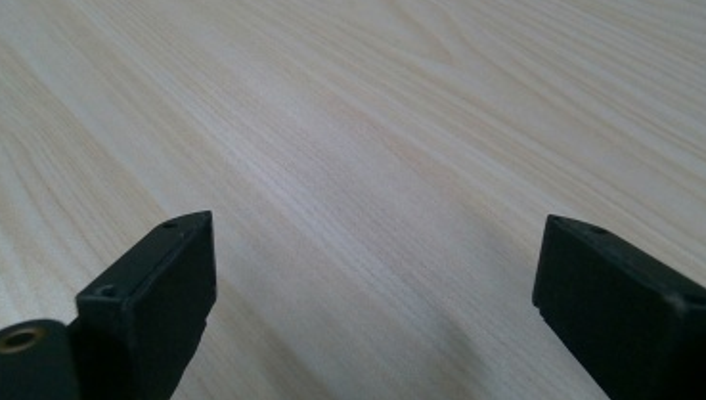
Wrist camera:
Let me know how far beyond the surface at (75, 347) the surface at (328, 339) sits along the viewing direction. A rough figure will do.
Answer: 0.06 m.
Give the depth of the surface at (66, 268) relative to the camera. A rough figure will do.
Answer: 0.12 m.
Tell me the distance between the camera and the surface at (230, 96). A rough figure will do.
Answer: 0.16 m.
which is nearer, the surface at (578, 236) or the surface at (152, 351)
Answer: The surface at (152, 351).
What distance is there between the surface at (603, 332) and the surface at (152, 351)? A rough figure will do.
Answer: 0.08 m.
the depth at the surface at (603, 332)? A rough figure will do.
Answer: 0.08 m.
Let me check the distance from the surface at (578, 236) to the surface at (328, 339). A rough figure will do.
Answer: 0.07 m.
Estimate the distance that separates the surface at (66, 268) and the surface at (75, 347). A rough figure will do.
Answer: 0.08 m.
